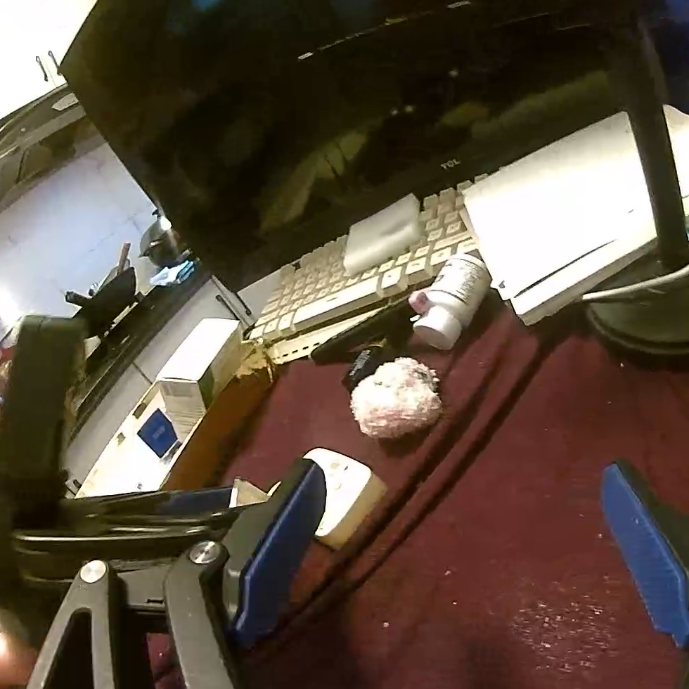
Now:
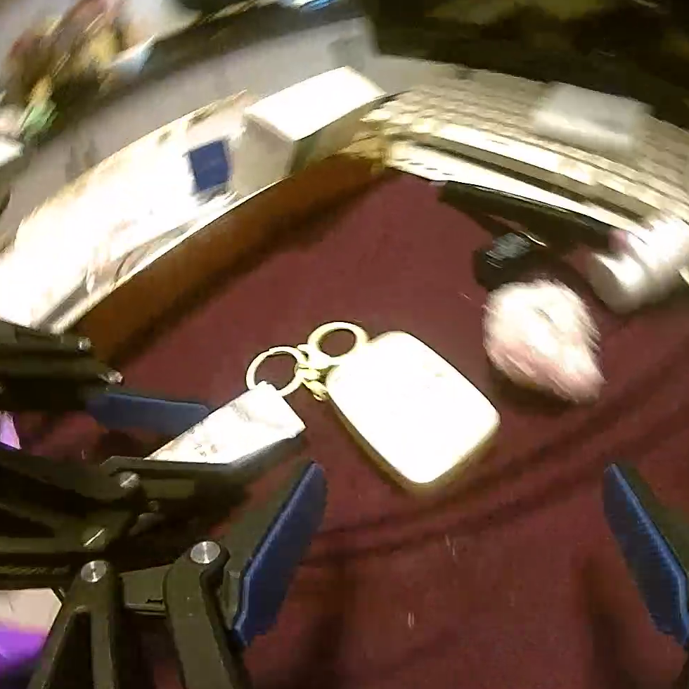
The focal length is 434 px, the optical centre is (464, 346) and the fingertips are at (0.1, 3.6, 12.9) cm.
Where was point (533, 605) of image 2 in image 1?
[468, 576]
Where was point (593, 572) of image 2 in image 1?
[505, 531]
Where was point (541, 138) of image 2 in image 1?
[359, 275]
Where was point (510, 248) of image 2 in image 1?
[361, 361]
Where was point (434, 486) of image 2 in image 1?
[358, 530]
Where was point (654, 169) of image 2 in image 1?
[438, 234]
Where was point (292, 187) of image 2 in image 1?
[216, 416]
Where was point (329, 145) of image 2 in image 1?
[225, 373]
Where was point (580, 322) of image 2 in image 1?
[411, 371]
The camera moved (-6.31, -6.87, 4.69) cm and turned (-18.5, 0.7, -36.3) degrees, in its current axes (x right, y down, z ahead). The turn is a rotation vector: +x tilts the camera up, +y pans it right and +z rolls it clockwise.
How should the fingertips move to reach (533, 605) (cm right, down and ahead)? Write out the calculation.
Same point in image 1: (468, 576)
Lens distortion: too large to triangulate
Depth by eye ≈ 13.0 cm
Right of the camera ≈ 2.4 cm
Down from the camera ≈ 9.0 cm
Offset = (right, down, depth) − fingertips = (2.4, 9.0, 13.0) − (0.1, 3.6, 12.9) = (2.3, 5.4, 0.1) cm
Between the fingers? no
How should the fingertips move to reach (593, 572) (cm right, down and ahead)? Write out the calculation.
Same point in image 1: (505, 531)
Lens distortion: too large to triangulate
Depth by eye ≈ 13.7 cm
Right of the camera ≈ 4.7 cm
Down from the camera ≈ 8.2 cm
Offset = (right, down, depth) − fingertips = (4.7, 8.2, 13.7) − (0.1, 3.6, 12.9) = (4.6, 4.6, 0.8) cm
Between the fingers? no
